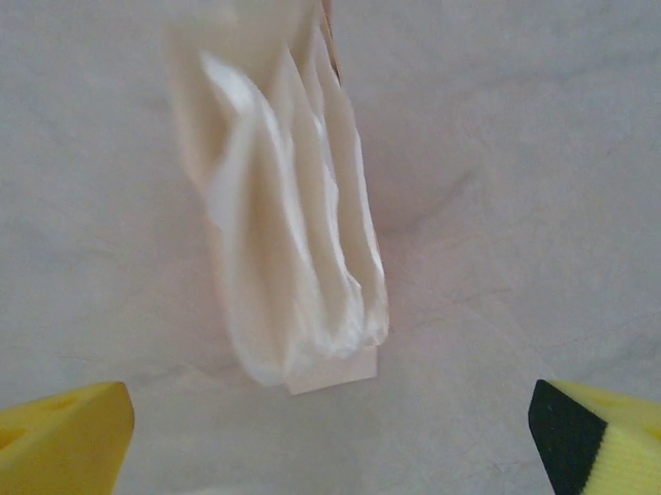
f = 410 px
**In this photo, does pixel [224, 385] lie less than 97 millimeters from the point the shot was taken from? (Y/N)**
N

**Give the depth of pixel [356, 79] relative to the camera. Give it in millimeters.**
roughly 243 millimeters

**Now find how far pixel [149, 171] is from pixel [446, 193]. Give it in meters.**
roughly 0.168 meters

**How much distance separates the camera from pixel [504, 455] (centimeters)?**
roughly 20.3 centimeters

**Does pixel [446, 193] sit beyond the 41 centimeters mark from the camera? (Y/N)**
N

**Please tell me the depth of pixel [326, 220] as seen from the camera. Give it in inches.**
roughly 5.0 inches

